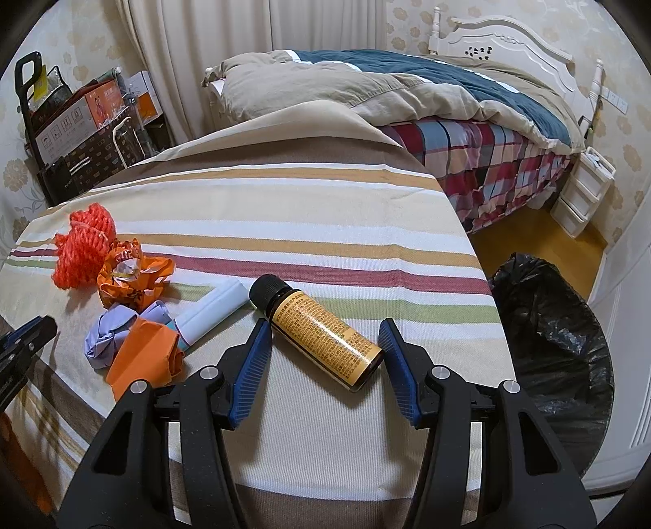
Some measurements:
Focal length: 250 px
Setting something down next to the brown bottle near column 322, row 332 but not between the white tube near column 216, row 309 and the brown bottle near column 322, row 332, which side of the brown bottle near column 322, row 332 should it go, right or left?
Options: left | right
right
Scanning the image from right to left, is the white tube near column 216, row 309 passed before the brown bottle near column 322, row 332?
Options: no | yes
no
